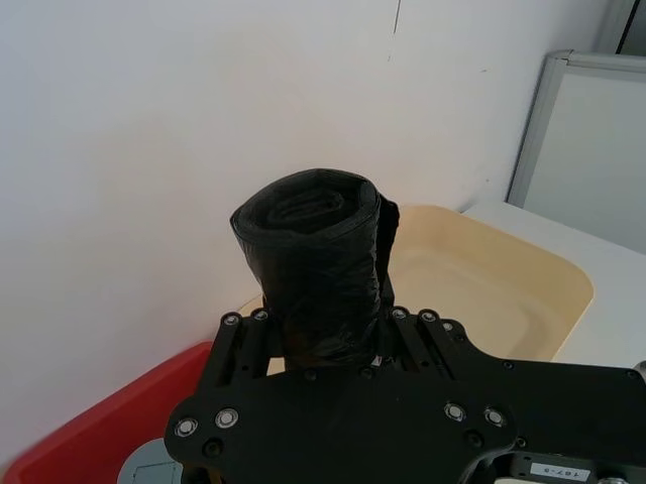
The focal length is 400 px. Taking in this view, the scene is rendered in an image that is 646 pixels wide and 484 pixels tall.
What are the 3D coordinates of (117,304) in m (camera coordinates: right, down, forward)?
(-0.165, 0.046, 0.317)

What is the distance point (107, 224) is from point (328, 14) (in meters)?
0.254

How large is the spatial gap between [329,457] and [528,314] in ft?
1.564

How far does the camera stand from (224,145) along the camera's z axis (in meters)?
0.326

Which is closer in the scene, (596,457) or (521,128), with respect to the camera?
(596,457)

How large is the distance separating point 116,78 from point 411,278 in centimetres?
42.1

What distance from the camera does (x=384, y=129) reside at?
464mm

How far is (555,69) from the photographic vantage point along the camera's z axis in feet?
2.334

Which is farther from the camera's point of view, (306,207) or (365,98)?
(365,98)

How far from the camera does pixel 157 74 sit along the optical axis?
0.267 metres

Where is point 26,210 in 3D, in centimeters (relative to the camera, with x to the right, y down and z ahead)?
(-18.6, -2.3, 24.7)

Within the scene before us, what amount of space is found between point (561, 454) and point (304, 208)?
0.339ft

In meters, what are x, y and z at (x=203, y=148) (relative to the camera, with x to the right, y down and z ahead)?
(-0.095, -0.077, 0.313)

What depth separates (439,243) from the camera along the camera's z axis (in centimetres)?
57.6

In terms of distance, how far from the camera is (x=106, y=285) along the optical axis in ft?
0.996

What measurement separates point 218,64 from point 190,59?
0.023 m

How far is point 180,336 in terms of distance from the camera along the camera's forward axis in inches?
14.77

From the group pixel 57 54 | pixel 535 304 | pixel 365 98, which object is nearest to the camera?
pixel 57 54

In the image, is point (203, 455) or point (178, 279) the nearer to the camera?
point (203, 455)

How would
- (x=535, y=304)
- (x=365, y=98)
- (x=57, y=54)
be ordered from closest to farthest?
1. (x=57, y=54)
2. (x=365, y=98)
3. (x=535, y=304)

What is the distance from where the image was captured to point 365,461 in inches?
3.47

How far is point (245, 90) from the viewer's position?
1.047 ft

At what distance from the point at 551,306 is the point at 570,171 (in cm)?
40.2
